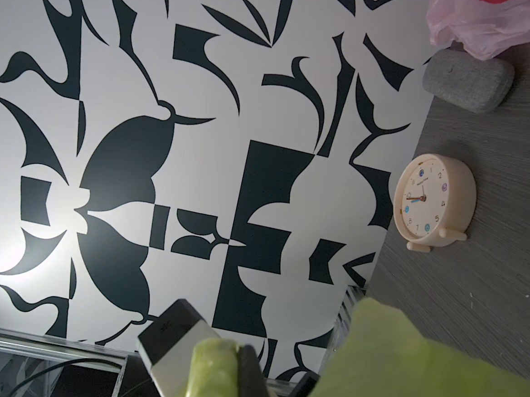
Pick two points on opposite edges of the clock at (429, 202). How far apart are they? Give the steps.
True size ~ 12.0 cm
Endpoints: (394, 197), (474, 210)
Apparent size = sqrt((474 - 394)**2 + (210 - 197)**2) = 81 px
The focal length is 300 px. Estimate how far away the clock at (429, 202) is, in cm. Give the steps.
Depth = focal length * true size / apparent size = 300 * 12.0 / 81 = 44.4 cm
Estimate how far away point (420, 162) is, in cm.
46.4
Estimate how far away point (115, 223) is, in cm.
63.9
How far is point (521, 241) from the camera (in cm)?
32.0
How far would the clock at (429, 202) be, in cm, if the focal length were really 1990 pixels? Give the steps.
Depth = focal length * true size / apparent size = 1990 * 12.0 / 81 = 294.8 cm
